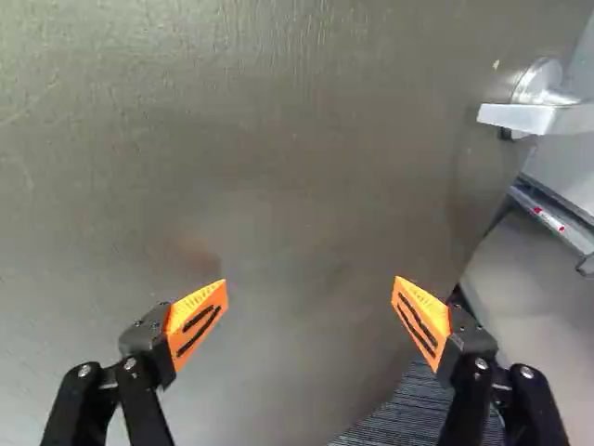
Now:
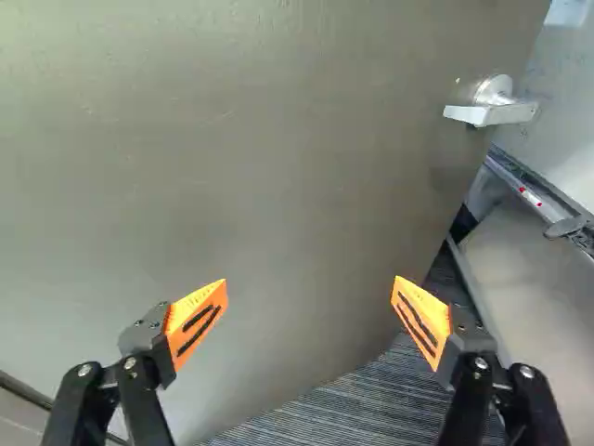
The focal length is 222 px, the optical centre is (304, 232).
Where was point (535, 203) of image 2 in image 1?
[558, 228]
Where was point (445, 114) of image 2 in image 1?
[479, 117]
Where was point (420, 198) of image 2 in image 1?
[433, 239]
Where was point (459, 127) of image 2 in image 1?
[491, 138]
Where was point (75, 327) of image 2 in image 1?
out of view
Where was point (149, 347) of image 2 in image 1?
on the gripper
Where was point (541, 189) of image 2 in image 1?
[560, 209]
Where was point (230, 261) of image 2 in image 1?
hidden
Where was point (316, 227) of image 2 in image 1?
[276, 299]
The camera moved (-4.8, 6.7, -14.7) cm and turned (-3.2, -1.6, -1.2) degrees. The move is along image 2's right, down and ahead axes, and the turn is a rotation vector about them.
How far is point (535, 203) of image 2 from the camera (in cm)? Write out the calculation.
In image 1: (558, 228)
Lens distortion: too large to triangulate
Estimated depth ~ 75.8 cm
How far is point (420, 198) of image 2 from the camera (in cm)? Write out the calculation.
In image 1: (433, 239)
Lens distortion: small
Without the rotation = (433, 239) rotated by (3.2, 1.6, 1.2) degrees = (441, 229)
Parallax in y = 229 - 198 = 31 px
Pixels from centre = 229 - 232 = -3 px
Depth = (focal length * move down - pixels from centre * move ahead) / parallax = (222 * 6.7 - (-3) * (-14.7)) / 31 = (1487.4 - 44.1) / 31 = 1443.3 / 31 = 46.6 cm
